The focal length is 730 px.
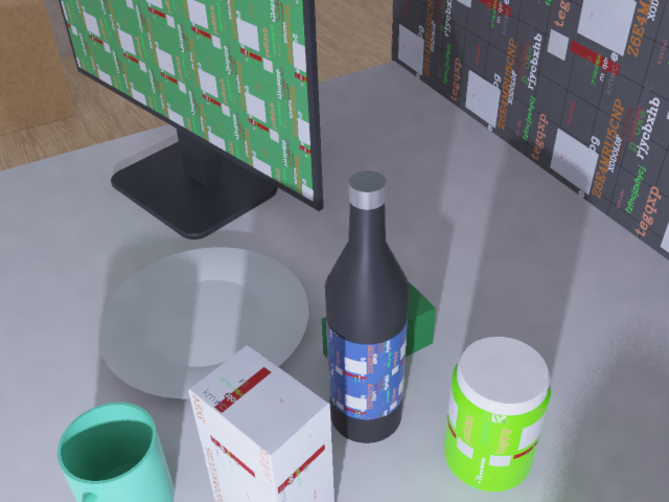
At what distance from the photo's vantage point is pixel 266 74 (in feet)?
2.714

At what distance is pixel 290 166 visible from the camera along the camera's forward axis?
884mm

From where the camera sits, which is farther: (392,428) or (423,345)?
(423,345)

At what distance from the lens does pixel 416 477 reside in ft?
2.363

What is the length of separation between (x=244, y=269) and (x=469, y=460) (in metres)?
0.397

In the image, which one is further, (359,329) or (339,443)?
(339,443)

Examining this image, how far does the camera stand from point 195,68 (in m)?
0.927

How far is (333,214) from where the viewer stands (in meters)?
1.043

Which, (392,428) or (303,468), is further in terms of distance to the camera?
(392,428)

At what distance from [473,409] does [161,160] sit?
2.283 ft

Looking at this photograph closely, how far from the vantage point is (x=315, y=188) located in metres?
0.870

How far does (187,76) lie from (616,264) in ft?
1.992

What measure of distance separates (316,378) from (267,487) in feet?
0.787

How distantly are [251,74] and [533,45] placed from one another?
43.8 centimetres

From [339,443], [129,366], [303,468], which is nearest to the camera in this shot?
[303,468]

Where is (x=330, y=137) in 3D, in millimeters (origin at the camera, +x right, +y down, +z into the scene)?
(-6, -186, 1200)

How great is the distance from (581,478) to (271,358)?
1.139 ft

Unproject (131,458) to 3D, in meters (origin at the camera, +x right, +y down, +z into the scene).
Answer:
(-0.203, 0.207, 0.731)

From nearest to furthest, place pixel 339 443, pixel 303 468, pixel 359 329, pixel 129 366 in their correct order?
1. pixel 303 468
2. pixel 359 329
3. pixel 339 443
4. pixel 129 366

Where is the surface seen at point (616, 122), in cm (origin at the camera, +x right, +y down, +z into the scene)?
(36.7, -16.7, 95.4)

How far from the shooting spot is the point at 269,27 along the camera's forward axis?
30.79 inches

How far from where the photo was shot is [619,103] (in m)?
0.938

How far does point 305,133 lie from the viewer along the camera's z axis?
0.828m
